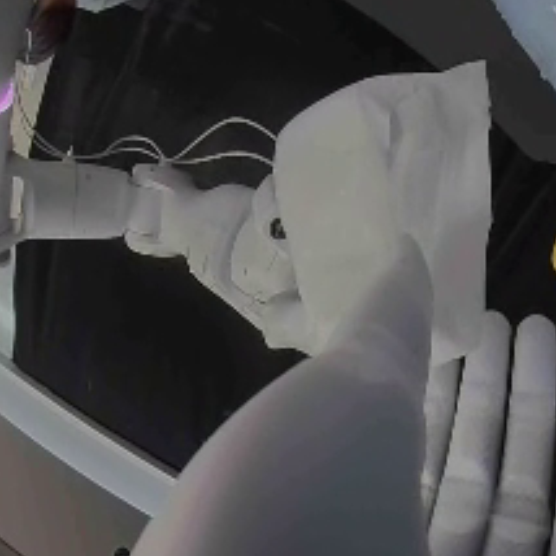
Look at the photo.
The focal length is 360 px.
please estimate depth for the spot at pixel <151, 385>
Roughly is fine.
The spot at pixel <151, 385> lies at roughly 1.4 m from the camera.
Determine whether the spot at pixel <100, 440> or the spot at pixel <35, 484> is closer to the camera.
Out of the spot at pixel <100, 440> and the spot at pixel <35, 484>, closest to the camera is the spot at pixel <35, 484>.
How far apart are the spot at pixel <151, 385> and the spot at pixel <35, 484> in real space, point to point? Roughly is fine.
A string stretched from the spot at pixel <151, 385> to the spot at pixel <35, 484> would measure 0.6 m.
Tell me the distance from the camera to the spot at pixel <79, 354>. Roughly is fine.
By my estimate, the spot at pixel <79, 354> is 1.4 m from the camera.
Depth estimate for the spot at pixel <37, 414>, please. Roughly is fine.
In camera coordinates, the spot at pixel <37, 414> has a depth of 1.4 m.
